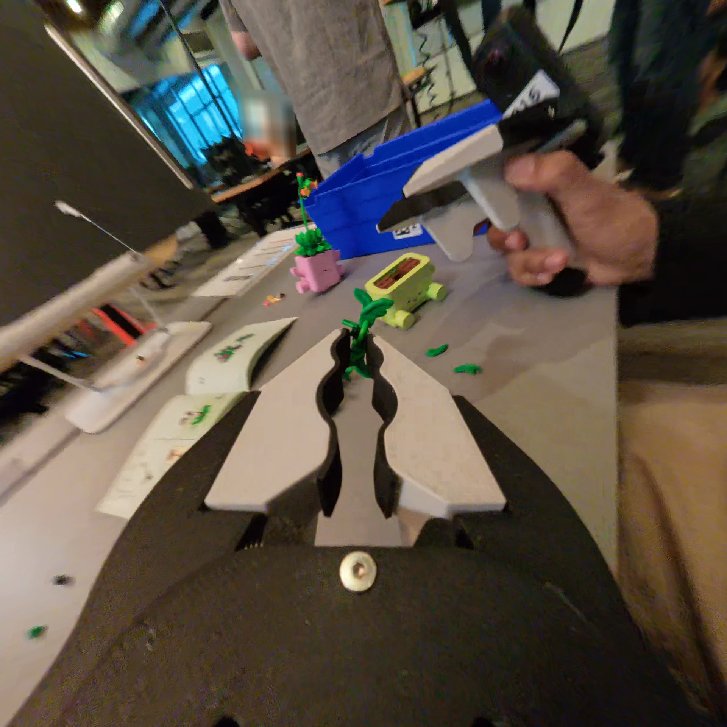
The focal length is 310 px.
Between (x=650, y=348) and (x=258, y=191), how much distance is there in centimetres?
252.9

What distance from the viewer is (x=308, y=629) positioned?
0.04 m

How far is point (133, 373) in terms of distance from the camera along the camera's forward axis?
0.47m

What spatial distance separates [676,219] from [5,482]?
74.9 centimetres

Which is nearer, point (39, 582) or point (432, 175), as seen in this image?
point (432, 175)

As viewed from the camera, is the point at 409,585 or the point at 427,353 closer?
the point at 409,585

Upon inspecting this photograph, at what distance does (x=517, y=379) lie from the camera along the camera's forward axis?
0.21 meters

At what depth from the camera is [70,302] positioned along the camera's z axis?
0.35 metres

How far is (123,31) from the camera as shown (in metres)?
4.60

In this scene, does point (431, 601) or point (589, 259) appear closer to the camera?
point (431, 601)

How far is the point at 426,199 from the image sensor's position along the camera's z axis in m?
0.22

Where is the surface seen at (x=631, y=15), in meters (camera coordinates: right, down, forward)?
(0.949, -1.235, 1.082)

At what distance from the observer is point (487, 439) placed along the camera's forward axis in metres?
0.08

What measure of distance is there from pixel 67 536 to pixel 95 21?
7.66 m

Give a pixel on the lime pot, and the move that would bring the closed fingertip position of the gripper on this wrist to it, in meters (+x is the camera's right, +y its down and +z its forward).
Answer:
(405, 288), offset (0.040, -0.057, 0.139)

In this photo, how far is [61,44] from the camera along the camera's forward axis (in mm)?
375

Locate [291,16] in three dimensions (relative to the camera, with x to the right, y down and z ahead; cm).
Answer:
(-16.8, -81.0, 71.2)

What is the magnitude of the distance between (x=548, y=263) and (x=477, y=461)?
20.4cm
